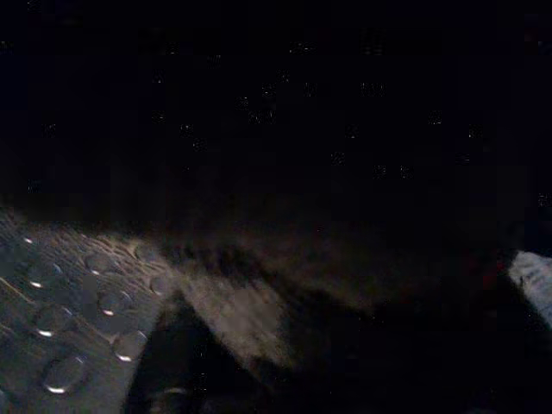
<question>From this vantage point, how far off is the spot at (x=183, y=363)? Round it. Reply in plain English.</question>
<answer>6 cm.</answer>
<question>how far away is the spot at (x=192, y=327) from the camera in this shot
Round it. Reply in plain English.</question>
<answer>The camera is 6 cm from the spot at (x=192, y=327).</answer>
<question>So how far away from us is the spot at (x=171, y=368) in this picture? Round it. Reply in plain English.</question>
<answer>5 cm or so.</answer>
<question>the spot at (x=178, y=304) further than 13 cm from cam</question>
<answer>No.</answer>
<question>Would you say the spot at (x=160, y=376) lies more than 4 cm from where the camera is?</question>
<answer>Yes.</answer>
<question>What's the spatial distance between the spot at (x=171, y=368) and the spot at (x=178, y=304)? Round it. Reply in plain English.</question>
<answer>Straight line: 1 cm.</answer>
